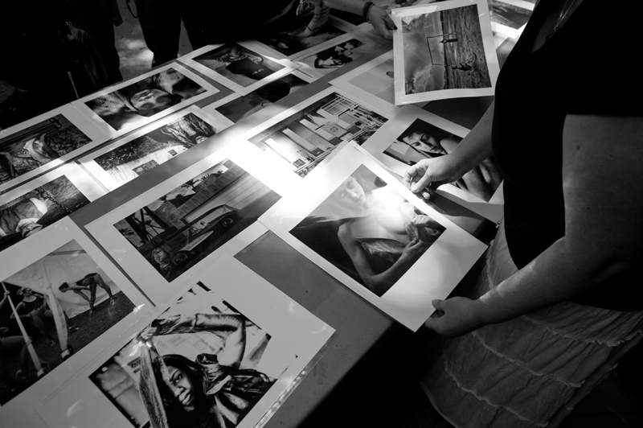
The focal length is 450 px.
From the lens, the black and white photograph @ (375,236) is about 71.8 cm away.
